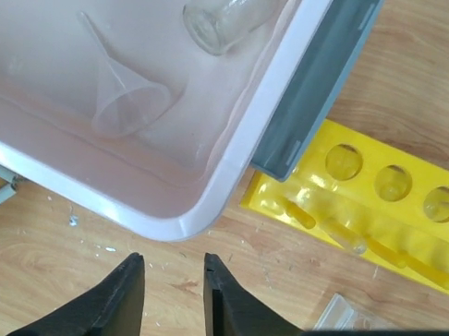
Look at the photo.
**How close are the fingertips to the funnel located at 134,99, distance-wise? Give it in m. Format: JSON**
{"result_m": 0.219}

